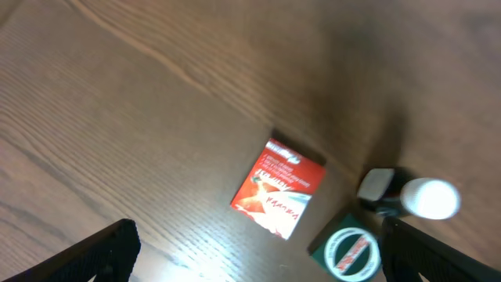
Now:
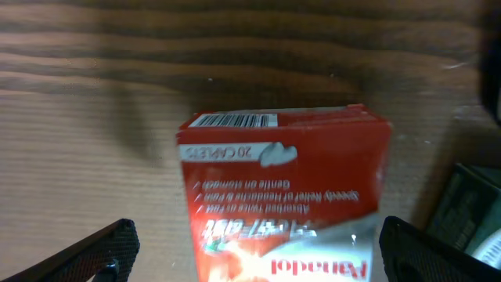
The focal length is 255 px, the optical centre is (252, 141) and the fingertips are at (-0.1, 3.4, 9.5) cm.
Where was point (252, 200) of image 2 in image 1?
[278, 169]
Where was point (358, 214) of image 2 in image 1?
[305, 192]
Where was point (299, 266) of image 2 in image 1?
[276, 203]
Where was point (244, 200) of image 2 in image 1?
[276, 168]
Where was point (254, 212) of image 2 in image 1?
[275, 174]
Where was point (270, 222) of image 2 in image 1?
[278, 180]
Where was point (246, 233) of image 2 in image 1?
[268, 180]
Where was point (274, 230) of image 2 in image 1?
[277, 184]
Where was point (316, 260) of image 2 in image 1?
[283, 204]
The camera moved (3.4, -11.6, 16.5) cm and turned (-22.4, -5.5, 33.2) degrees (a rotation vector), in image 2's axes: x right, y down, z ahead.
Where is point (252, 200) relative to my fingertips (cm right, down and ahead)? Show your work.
Same point in image 1: (278, 169)
Lens distortion: small
Corrected for the turn = (278, 169) rotated by (22.4, 5.5, -33.2) degrees = (286, 45)
Disparity in y = 45 - 200 = -155 px
Pixels from centre = 45 - 141 = -96 px
Depth = (focal length · move down - pixels from centre · move ahead) / disparity = (255 · (-11.6) - (-96) · 16.5) / (-155) = (-2958 - (-1584)) / (-155) = -1374 / (-155) = 8.9 cm
Right of the camera = (x - centre x) · depth / focal length = (252 - 252) · 8.9 / 255 = 0.0 cm
Down from the camera = (y - centre y) · depth / focal length = (200 - 141) · 8.9 / 255 = 2.1 cm
Offset = (right, down, depth) - fingertips = (0.0, 2.1, 8.9) - (-0.1, 3.4, 9.5) = (0.1, -1.3, -0.6) cm
Between the fingers? maybe
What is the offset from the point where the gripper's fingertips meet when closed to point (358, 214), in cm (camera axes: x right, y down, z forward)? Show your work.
Same point in image 1: (305, 192)
Lens distortion: small
Corrected for the turn = (305, 192) rotated by (22.4, 5.5, -33.2) degrees = (323, 50)
Disparity in y = 50 - 214 = -164 px
Pixels from centre = 50 - 141 = -91 px
Depth = (focal length · move down - pixels from centre · move ahead) / disparity = (255 · (-11.6) - (-91) · 16.5) / (-164) = (-2958 - (-1501.5)) / (-164) = -1456.5 / (-164) = 8.9 cm
Right of the camera = (x - centre x) · depth / focal length = (358 - 252) · 8.9 / 255 = 3.7 cm
Down from the camera = (y - centre y) · depth / focal length = (214 - 141) · 8.9 / 255 = 2.5 cm
Offset = (right, down, depth) - fingertips = (3.7, 2.5, 8.9) - (-0.1, 3.4, 9.5) = (3.8, -0.9, -0.6) cm
Between the fingers? maybe
